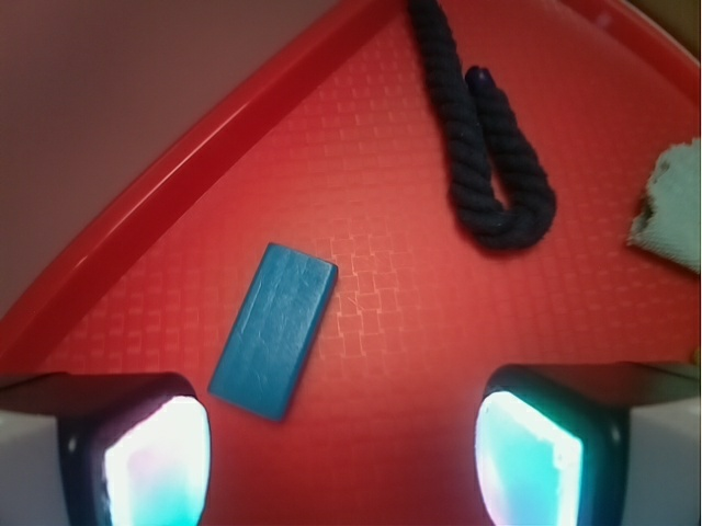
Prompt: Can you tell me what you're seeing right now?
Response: I see a red textured surface with a raised rim, holding a blue rectangular block, a dark bent rope and a pale piece of fabric at the right edge, with my two glowing gripper fingers at the bottom.

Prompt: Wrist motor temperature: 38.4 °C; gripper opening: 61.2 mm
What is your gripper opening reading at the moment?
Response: My gripper opening reads 61.2 mm.

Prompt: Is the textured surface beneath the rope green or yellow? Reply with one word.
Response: Red

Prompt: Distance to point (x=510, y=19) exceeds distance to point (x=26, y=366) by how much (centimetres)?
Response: Approx. 4.7 cm.

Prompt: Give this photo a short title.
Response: Block and Rope on Tray

